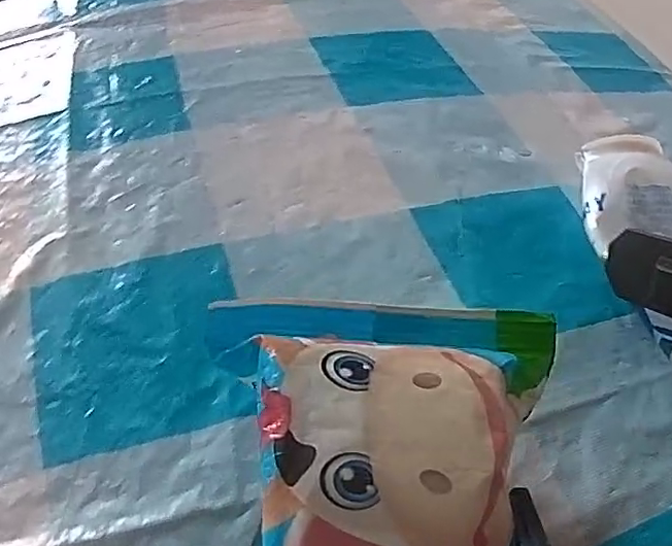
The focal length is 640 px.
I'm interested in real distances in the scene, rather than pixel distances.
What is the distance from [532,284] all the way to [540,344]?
4.7 cm

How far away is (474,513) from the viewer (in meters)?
0.092

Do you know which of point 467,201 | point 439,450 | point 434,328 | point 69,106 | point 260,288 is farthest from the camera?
point 69,106

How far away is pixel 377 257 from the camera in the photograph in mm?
177

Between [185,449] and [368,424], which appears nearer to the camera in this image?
[368,424]

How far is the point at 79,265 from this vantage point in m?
0.168

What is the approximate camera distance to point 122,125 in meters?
0.210

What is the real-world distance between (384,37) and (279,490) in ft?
0.728

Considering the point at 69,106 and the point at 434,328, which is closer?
the point at 434,328

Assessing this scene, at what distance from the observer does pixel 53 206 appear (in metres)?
0.182

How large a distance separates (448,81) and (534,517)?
0.188 metres

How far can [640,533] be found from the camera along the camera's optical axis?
12.6cm

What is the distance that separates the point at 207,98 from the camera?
223 mm

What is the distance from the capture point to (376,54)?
25.3 cm

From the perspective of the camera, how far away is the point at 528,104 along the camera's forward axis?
239 mm

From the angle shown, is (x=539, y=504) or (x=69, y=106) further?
(x=69, y=106)

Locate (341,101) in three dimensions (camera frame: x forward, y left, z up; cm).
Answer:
(22.7, -0.1, 6.3)

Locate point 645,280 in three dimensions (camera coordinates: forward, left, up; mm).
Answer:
(144, -77, 0)

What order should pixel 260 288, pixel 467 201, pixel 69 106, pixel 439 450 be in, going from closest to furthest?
1. pixel 439 450
2. pixel 260 288
3. pixel 467 201
4. pixel 69 106

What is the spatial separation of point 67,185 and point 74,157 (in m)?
0.015

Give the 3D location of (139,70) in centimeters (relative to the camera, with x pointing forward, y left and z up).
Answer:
(23.5, 7.9, 8.1)

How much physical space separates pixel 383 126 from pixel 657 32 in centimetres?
50.2

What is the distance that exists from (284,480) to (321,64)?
0.190m
